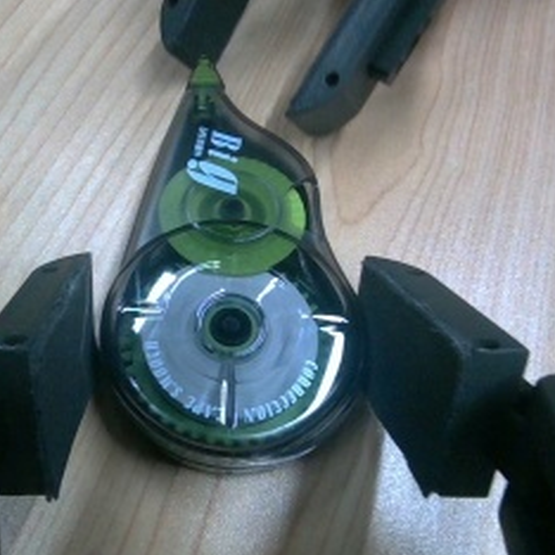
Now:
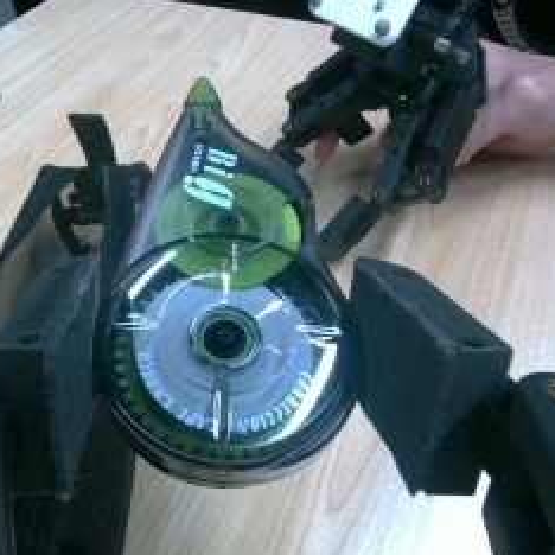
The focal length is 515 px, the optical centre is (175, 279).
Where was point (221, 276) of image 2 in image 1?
moved
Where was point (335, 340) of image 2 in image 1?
moved
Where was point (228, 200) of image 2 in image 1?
moved
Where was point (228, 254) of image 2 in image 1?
moved
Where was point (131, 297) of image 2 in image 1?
moved
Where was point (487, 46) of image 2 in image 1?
out of view
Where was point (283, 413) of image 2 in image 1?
moved
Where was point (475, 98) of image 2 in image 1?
out of view
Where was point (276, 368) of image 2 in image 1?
moved
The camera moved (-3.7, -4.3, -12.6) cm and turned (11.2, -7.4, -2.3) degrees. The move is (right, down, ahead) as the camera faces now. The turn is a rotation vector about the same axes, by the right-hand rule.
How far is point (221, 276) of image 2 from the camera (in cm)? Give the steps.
In image 1: it moved, so can't triangulate
Estimated depth: about 8.9 cm
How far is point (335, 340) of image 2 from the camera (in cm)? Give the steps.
In image 1: it moved, so can't triangulate
Estimated depth: about 8.8 cm
